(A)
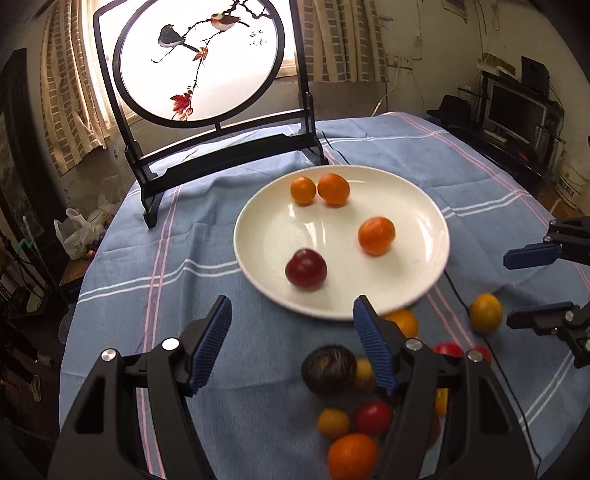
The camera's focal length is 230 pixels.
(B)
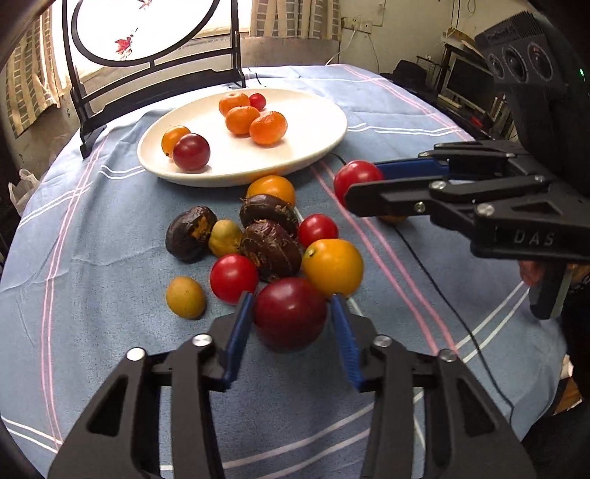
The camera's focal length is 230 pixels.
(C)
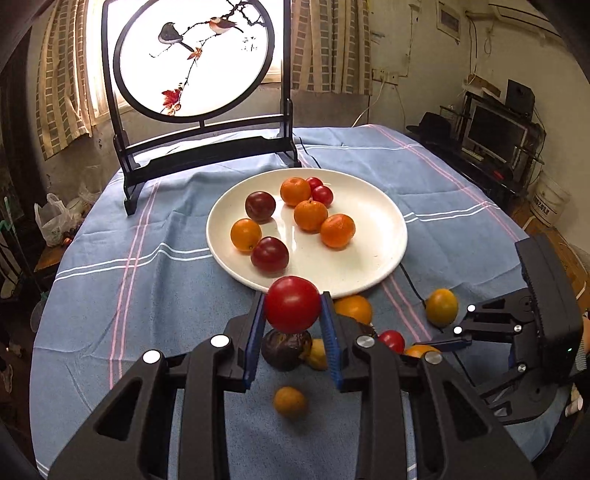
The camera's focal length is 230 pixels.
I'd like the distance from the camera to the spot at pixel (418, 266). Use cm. I'd say 25 cm.
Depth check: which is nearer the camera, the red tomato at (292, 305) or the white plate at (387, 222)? The red tomato is closer to the camera.
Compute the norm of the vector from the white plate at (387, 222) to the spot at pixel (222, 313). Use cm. Somewhere around 24 cm.
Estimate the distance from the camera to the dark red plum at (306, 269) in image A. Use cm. It's roughly 20 cm from the lens.
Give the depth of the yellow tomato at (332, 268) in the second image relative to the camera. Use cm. I'd say 12 cm.
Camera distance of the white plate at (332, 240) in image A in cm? Maybe 27 cm.
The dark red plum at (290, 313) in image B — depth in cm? Maybe 10 cm.
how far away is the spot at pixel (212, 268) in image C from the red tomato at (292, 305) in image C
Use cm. Straight line: 18 cm.
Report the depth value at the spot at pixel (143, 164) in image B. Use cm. Roughly 18 cm from the viewpoint.
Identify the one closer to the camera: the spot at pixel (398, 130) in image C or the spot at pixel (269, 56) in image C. The nearer one is the spot at pixel (269, 56) in image C.
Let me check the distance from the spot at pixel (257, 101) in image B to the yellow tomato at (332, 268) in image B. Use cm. I'd say 29 cm.
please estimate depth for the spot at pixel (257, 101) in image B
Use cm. The depth is 29 cm.
